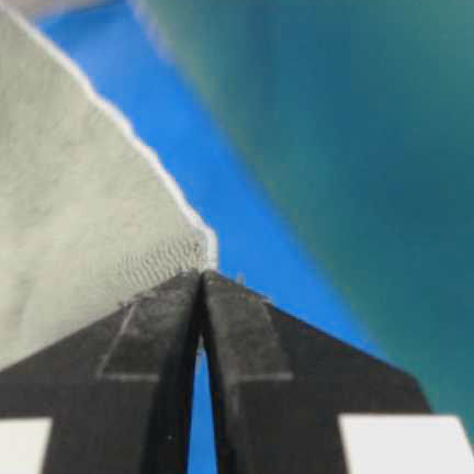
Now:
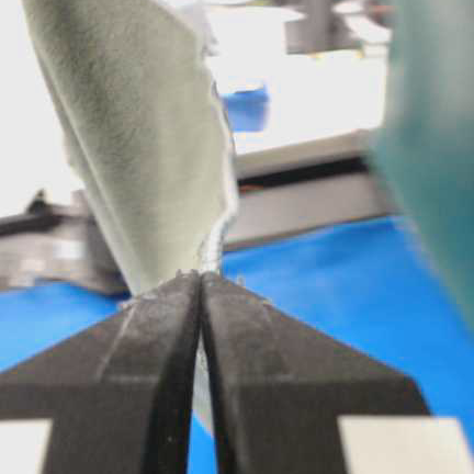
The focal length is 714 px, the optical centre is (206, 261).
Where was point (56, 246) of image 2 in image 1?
out of view
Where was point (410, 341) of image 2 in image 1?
[142, 126]
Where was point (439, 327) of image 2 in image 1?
[174, 106]
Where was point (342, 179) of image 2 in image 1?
out of view
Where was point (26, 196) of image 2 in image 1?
out of view
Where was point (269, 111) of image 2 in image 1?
out of view
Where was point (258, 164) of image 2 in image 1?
out of view
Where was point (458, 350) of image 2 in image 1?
[197, 128]
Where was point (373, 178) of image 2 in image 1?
out of view
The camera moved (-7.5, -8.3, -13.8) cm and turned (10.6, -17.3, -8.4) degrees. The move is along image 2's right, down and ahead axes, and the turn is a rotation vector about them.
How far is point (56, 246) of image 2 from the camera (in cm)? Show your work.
Match in image 1: out of view, so can't triangulate
Depth by eye ≈ 96.7 cm
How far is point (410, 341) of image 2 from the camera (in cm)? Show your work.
Match in image 1: (142, 126)
Lens distortion: small
Without the rotation = (142, 126) rotated by (-10.6, 17.3, 8.4) degrees = (370, 267)
Parallax in y = 267 − 341 = -74 px
Pixels from centre = 267 − 261 = 6 px
Depth = (focal length × move down − pixels from centre × move ahead) / parallax = (714 × (-8.3) − 6 × (-13.8)) / (-74) = (-5926.2 − (-82.8)) / (-74) = -5843.4 / (-74) = 79.0 cm
